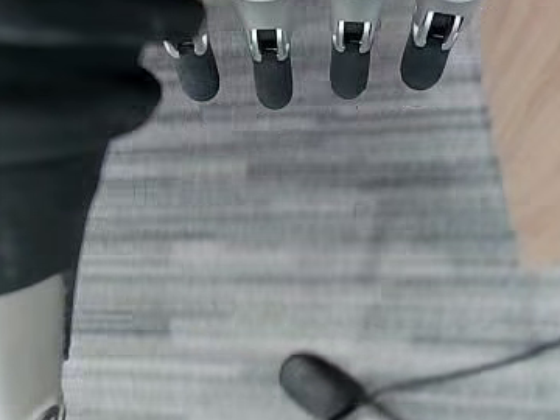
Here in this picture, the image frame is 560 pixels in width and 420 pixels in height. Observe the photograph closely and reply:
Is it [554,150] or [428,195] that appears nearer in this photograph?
[554,150]

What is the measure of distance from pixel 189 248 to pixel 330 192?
20.4 cm

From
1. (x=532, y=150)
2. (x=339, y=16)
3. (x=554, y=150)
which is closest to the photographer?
(x=339, y=16)

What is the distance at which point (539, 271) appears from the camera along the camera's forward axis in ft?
1.90

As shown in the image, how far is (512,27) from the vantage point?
496mm

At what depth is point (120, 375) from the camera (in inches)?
25.97

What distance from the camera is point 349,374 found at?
60.5 cm

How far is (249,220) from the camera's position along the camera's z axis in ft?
2.12

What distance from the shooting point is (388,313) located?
60.4cm

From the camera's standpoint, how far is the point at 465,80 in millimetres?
614

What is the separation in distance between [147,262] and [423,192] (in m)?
0.38

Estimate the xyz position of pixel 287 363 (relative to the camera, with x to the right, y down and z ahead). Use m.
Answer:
(0.007, 0.191, 0.618)

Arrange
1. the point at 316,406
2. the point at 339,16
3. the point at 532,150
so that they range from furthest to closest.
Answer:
1. the point at 316,406
2. the point at 532,150
3. the point at 339,16

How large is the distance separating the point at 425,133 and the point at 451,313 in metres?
0.22

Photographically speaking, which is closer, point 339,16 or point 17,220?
point 17,220

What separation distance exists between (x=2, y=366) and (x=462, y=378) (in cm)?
59.2

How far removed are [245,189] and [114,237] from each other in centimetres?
19.9

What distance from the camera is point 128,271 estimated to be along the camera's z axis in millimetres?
671

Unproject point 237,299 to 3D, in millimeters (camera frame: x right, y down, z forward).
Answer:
(-57, 116, 640)

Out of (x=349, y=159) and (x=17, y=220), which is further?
(x=349, y=159)

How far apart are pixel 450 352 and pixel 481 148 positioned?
24.4 cm

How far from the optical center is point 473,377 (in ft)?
1.91

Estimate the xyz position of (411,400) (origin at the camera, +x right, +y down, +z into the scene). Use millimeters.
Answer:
(153, 223, 589)
